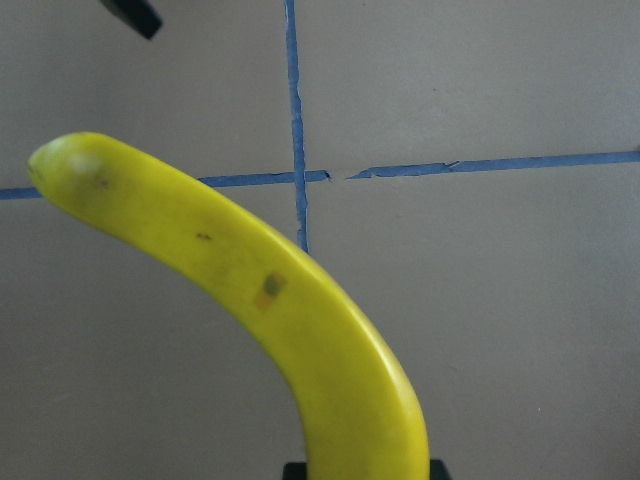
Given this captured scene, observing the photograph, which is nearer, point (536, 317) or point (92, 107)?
point (536, 317)

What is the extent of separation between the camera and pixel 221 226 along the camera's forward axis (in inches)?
5.31

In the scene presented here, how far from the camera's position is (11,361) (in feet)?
1.136

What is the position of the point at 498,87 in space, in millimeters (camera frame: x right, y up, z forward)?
(161, 138, 421)

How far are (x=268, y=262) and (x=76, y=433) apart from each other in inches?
11.31

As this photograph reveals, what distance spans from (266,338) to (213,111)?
331 millimetres

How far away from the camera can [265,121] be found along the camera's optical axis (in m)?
0.412

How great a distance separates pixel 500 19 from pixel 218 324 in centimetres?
38.6

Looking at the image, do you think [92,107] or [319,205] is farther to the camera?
[92,107]

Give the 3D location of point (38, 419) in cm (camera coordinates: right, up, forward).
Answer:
(-20.4, -13.1, 33.3)

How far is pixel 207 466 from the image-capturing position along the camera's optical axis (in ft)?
1.054

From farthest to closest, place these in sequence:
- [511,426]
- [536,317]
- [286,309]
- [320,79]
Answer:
[320,79] > [536,317] > [511,426] > [286,309]

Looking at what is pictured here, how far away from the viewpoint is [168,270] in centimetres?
36.9

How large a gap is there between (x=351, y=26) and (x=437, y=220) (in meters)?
0.212

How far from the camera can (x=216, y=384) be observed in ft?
1.112

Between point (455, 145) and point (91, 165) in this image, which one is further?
point (455, 145)

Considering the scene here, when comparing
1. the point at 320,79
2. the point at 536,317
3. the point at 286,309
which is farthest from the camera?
the point at 320,79

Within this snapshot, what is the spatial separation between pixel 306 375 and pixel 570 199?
34.1 centimetres

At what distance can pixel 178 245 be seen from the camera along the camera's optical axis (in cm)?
13.6

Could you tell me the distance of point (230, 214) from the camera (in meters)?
0.135

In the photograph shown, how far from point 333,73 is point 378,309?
222 mm

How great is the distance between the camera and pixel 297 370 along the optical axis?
0.413ft

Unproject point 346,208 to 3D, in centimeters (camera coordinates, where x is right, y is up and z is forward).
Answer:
(2.1, 2.5, 38.4)
